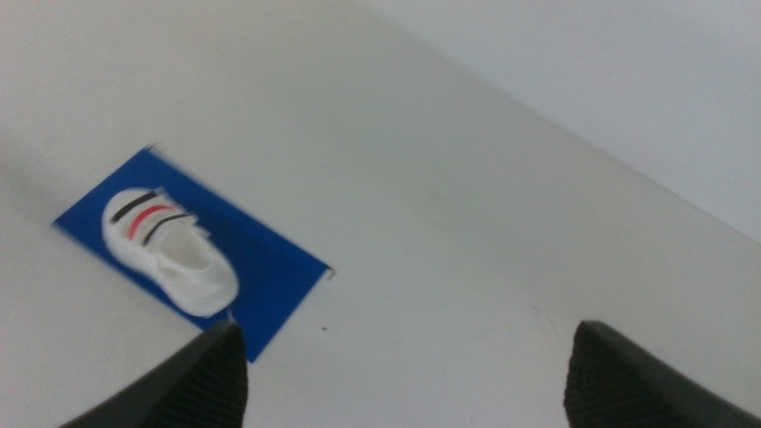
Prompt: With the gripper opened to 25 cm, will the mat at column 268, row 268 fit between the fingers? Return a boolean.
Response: True

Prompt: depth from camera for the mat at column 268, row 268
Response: 0.448 m

